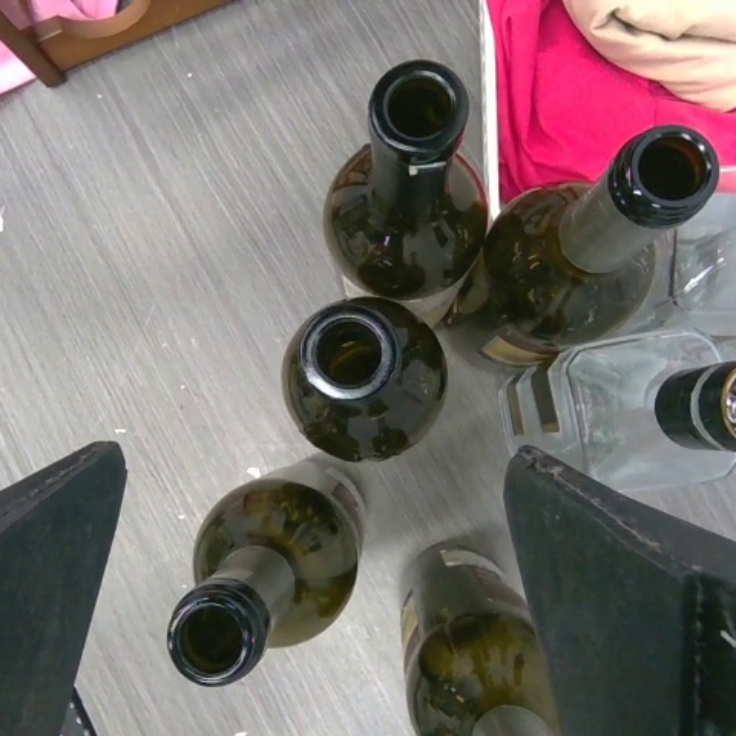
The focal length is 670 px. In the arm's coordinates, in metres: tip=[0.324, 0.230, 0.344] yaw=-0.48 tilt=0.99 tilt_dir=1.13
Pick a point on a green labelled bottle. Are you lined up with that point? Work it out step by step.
Green labelled bottle: pixel (561, 282)
Going straight down, the gripper lands at: (332, 455)
Gap right in the picture ≈ 0.096 m
Gap up in the picture ≈ 0.070 m
Picture right, in the arm's axes = (cos(yaw), sin(yaw)) = (cos(-0.48), sin(-0.48)) = (0.887, -0.462)
Picture up, in the arm's axes = (-sin(yaw), cos(yaw)) = (0.462, 0.887)
Move = gap right × picture right + gap up × picture up = 0.096 × (0.887, -0.462) + 0.070 × (0.462, 0.887) = (0.117, 0.018) m
Target = tip + move = (0.324, 0.230) + (0.117, 0.018) = (0.441, 0.248) m
Length of the move = √(0.117² + 0.018²) = 0.118 m
Lined up (within 0.02 m)? 0.118 ≥ 0.02, so no
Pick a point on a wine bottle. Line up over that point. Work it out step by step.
Wine bottle: pixel (408, 200)
Going straight down, the gripper lands at: (332, 455)
Gap right in the picture ≈ 0.030 m
Gap up in the picture ≈ 0.090 m
Picture right, in the arm's axes = (cos(yaw), sin(yaw)) = (cos(-0.48), sin(-0.48)) = (0.887, -0.462)
Picture up, in the arm's axes = (-sin(yaw), cos(yaw)) = (0.462, 0.887)
Move = gap right × picture right + gap up × picture up = 0.030 × (0.887, -0.462) + 0.090 × (0.462, 0.887) = (0.068, 0.066) m
Target = tip + move = (0.324, 0.230) + (0.068, 0.066) = (0.392, 0.296) m
Length of the move = √(0.068² + 0.066²) = 0.095 m
Already lined up (within 0.02 m)? 0.095 ≥ 0.02, so no
